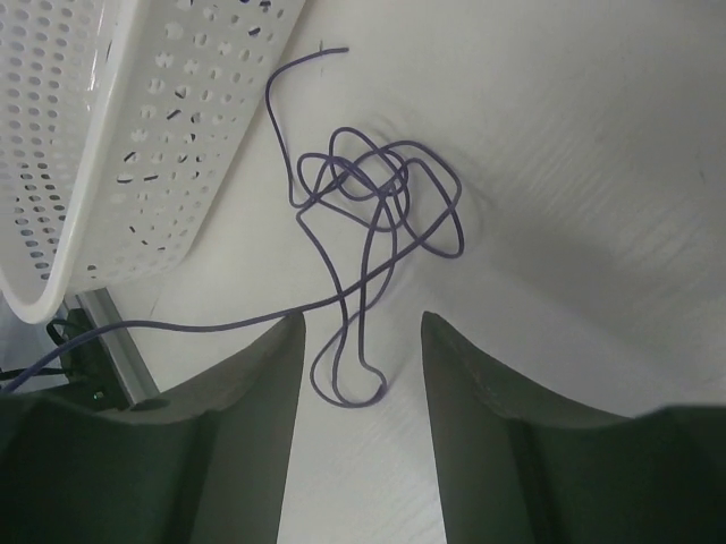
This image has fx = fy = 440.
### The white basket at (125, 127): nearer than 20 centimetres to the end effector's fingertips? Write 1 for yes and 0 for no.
1

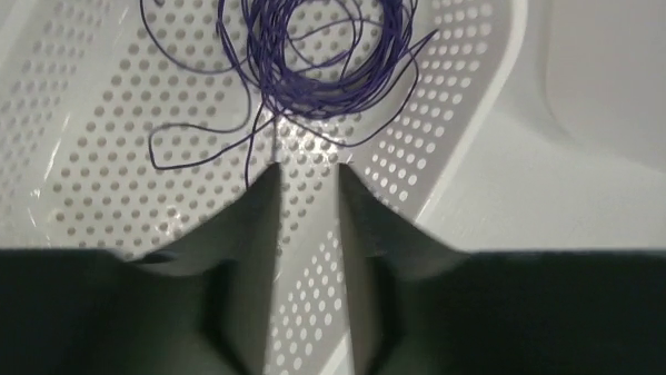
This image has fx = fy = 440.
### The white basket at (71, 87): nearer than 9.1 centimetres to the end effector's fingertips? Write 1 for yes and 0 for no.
0

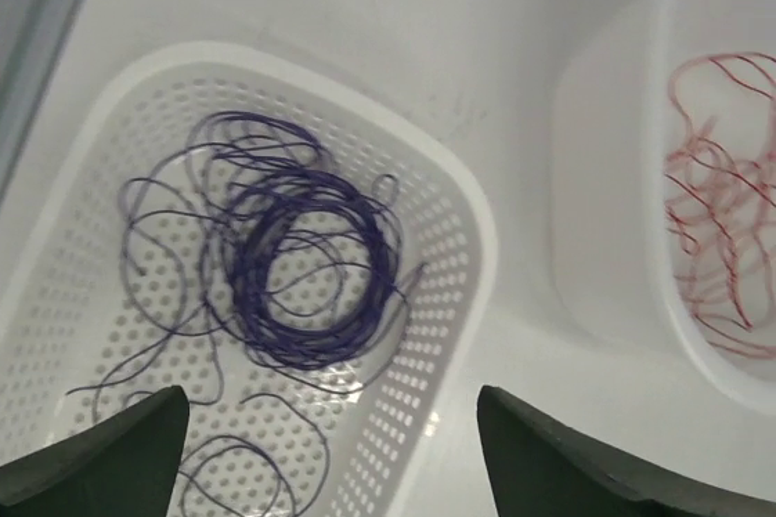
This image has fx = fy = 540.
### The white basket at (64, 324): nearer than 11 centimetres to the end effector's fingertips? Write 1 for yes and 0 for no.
0

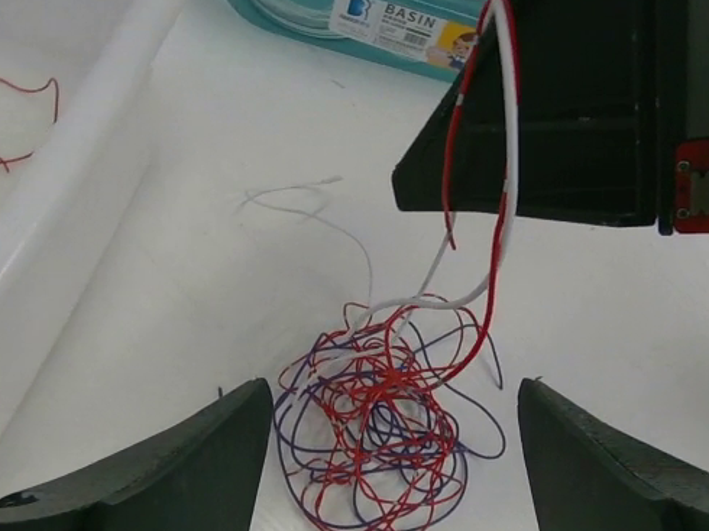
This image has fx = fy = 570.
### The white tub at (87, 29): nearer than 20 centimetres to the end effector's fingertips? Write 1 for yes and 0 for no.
0

